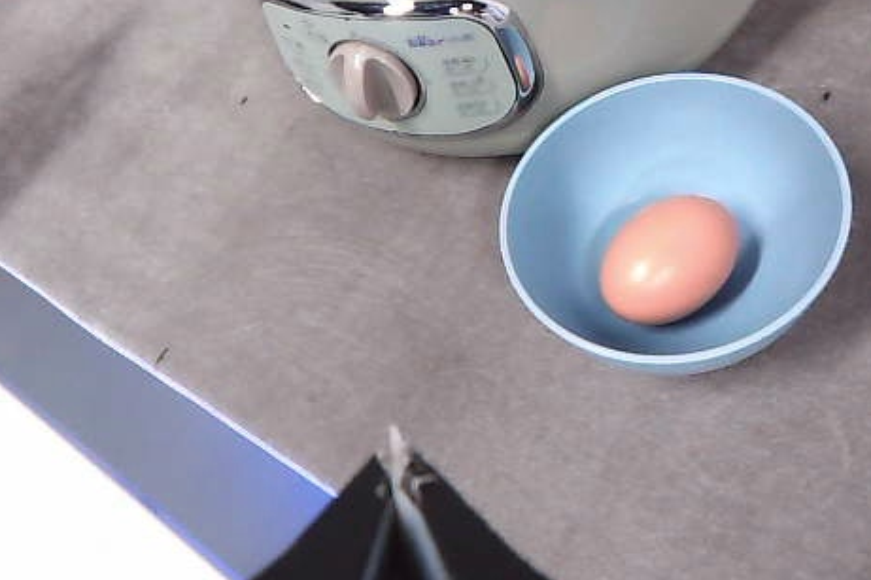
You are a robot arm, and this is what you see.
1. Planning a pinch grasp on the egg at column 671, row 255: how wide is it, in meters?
Around 0.057 m
